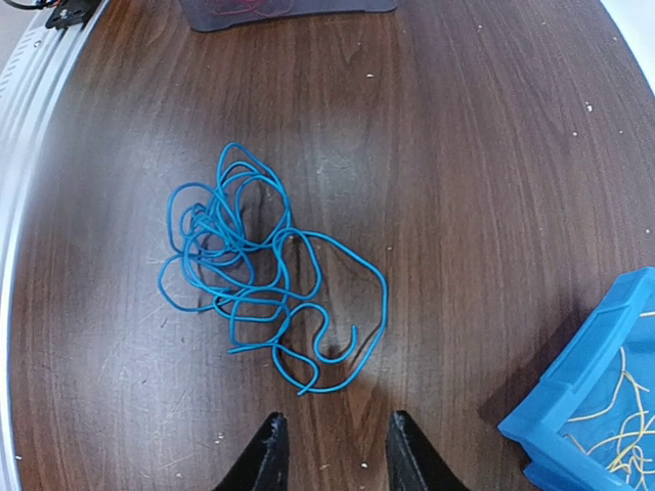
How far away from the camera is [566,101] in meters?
0.270

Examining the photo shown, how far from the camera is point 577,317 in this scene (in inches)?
8.52

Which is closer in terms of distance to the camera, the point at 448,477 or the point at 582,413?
the point at 448,477

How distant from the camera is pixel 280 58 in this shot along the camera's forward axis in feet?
0.836

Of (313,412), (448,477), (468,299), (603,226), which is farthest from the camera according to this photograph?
(603,226)

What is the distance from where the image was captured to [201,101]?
240mm

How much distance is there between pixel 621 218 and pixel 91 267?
0.438 metres

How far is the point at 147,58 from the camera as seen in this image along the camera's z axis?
0.250 meters

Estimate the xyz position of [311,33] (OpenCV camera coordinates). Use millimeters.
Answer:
(-18, -183, 265)

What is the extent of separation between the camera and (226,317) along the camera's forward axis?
7.90 inches

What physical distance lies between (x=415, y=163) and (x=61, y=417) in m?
0.316

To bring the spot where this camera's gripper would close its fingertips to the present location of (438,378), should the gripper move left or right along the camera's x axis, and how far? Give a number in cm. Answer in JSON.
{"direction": "right", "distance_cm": 6.5}

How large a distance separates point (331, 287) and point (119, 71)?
0.875ft

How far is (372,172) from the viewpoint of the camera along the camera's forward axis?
0.233m

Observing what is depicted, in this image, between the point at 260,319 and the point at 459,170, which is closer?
the point at 260,319

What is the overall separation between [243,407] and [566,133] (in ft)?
1.125

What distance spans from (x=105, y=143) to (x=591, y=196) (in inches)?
16.04

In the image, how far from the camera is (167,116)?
0.235m

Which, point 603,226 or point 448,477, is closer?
point 448,477

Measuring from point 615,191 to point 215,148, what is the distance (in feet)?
1.147

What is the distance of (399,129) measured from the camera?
243 mm

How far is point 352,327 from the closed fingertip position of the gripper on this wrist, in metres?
0.114

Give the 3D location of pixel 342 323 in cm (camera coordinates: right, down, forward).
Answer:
(0.6, 4.8, 20.6)

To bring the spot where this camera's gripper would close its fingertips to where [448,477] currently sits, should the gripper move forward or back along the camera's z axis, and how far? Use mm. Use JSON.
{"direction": "back", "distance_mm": 34}

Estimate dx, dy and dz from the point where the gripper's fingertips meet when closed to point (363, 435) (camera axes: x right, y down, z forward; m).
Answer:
(0.017, 0.062, 0.097)

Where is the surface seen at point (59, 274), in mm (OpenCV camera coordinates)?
(-199, 23, 199)

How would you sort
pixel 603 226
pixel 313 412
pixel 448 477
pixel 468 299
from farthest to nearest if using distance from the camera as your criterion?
1. pixel 603 226
2. pixel 468 299
3. pixel 313 412
4. pixel 448 477
